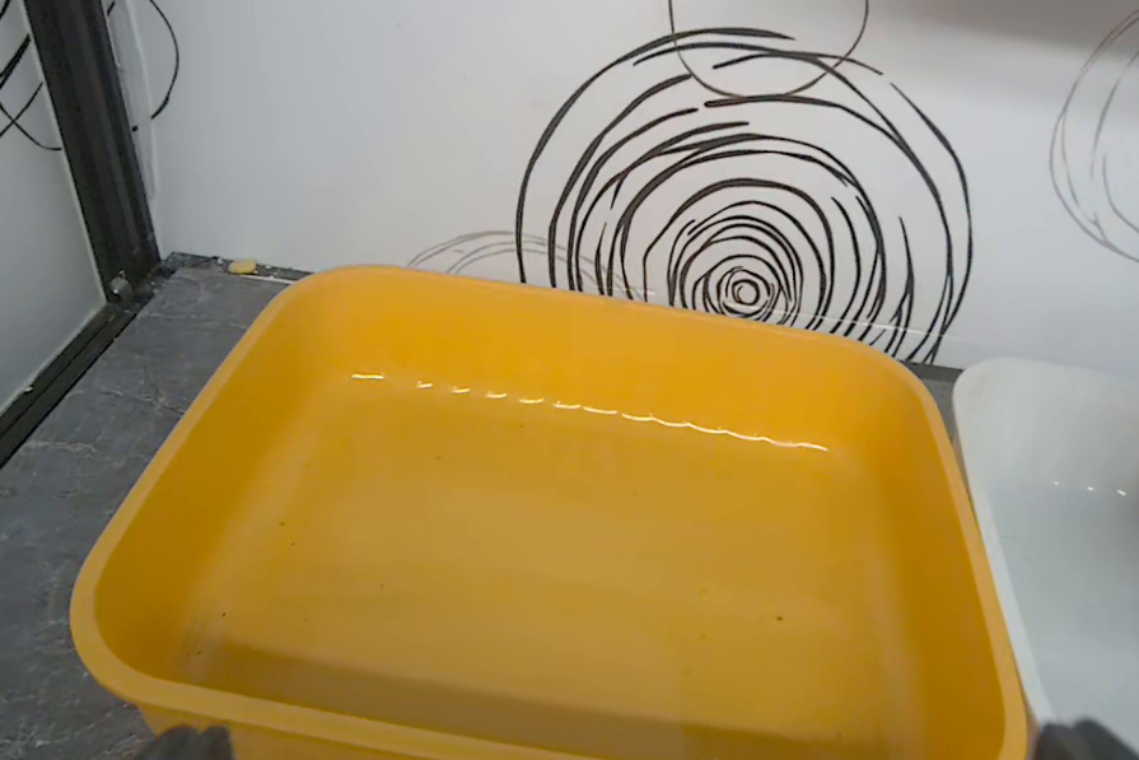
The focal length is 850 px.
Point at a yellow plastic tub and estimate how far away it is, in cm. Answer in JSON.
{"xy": [545, 556], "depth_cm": 42.2}
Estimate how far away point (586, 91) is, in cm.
55.3
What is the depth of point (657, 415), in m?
0.50
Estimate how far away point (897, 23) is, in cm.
51.7
